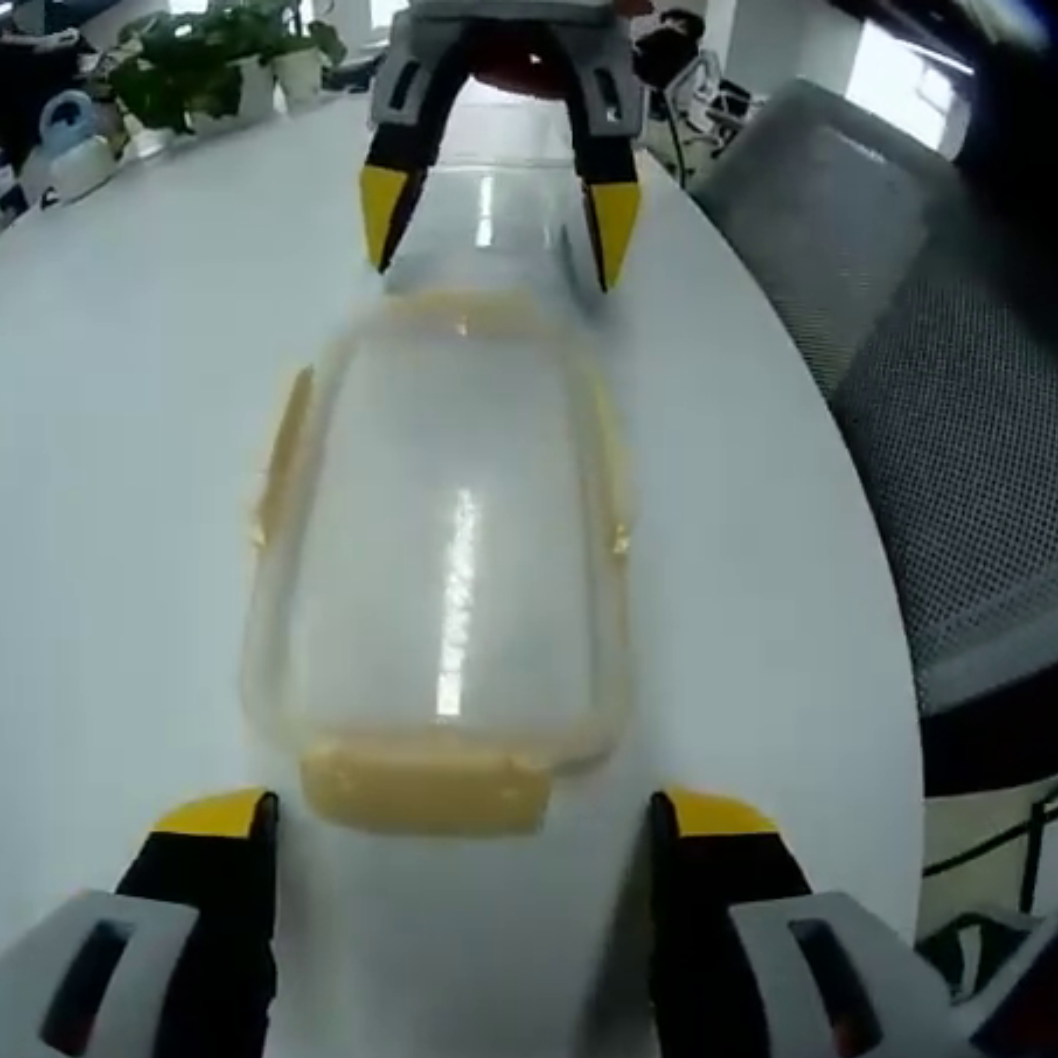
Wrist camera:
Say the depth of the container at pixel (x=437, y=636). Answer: 14.2 centimeters.
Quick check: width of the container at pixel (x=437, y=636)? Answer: 11.9 centimeters.
